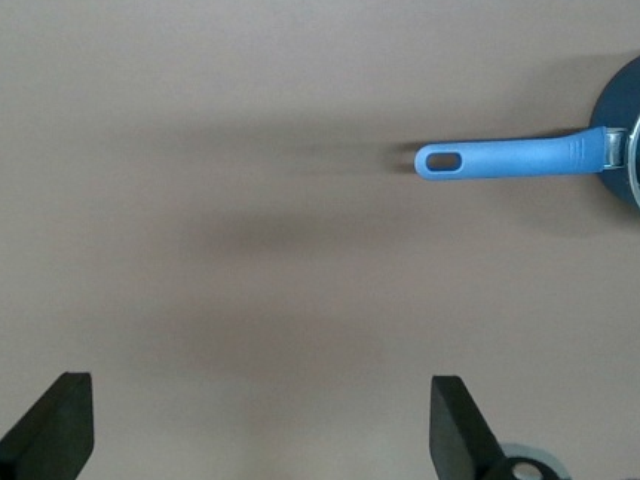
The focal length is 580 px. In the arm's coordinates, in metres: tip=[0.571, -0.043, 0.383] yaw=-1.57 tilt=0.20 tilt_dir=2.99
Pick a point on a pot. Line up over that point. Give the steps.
Pot: pixel (630, 103)
Spot straight below the gripper: (301, 116)
Error right in the image ≈ 0.273 m
Error up in the image ≈ 0.019 m
Image right, in the arm's axes = (cos(yaw), sin(yaw)) = (cos(-1.57), sin(-1.57)) = (0.001, -1.000)
Image up, in the arm's axes = (-sin(yaw), cos(yaw)) = (1.000, 0.001)
Move = error right × image right + error up × image up = 0.273 × (0.001, -1.000) + 0.019 × (1.000, 0.001) = (0.019, -0.273) m
New position = tip + move = (0.571, -0.043) + (0.019, -0.273) = (0.590, -0.316) m
Distance to move = √(0.019² + (-0.273)²) = 0.274 m
Lined up before the move (within 0.02 m)? 0.274 ≥ 0.02, so no
